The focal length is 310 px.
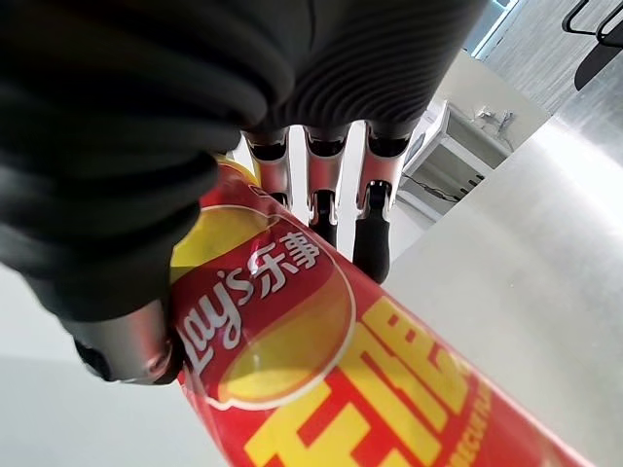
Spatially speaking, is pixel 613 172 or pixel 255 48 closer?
pixel 255 48

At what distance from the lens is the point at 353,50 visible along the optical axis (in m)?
0.062

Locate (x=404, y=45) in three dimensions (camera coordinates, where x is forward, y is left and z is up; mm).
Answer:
(62, -22, 41)

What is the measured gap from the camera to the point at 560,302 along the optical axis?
0.762ft

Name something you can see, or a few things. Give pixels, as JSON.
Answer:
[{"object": "can", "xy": [321, 361]}]

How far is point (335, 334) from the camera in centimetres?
7.7

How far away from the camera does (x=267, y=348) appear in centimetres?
7.6

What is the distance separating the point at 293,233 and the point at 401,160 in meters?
0.066

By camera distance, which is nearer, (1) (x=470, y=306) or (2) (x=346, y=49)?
(2) (x=346, y=49)

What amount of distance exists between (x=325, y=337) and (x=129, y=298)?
0.046 metres

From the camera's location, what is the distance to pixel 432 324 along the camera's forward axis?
34.2 cm

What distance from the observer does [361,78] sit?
0.072 meters

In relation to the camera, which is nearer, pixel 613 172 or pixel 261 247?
pixel 261 247

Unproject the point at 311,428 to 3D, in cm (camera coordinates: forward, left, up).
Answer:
(7.1, -0.4, -4.1)

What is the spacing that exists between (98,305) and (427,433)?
0.075 metres

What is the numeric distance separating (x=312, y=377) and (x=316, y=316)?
1.4cm

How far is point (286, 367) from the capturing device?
7.5cm

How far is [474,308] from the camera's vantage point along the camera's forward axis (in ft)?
0.999
